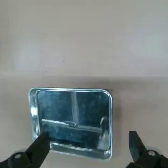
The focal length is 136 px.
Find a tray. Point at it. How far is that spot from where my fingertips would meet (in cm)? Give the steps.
Where the fingertips would meet: at (90, 132), depth ≈ 15.6 cm
Tray: at (71, 118), depth ≈ 41.3 cm
Ahead = object depth - fingertip depth = 41.3 - 15.6 = 25.7 cm
Right of the fingertips ≈ -7.2 cm
Down from the fingertips ≈ 5.0 cm
Straight-line distance = sqrt(ahead^2 + right^2 + down^2) = sqrt(25.7^2 + (-7.2)^2 + 5.0^2) = 27.2 cm
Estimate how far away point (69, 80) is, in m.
0.405
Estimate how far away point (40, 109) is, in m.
0.442
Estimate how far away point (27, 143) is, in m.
0.489
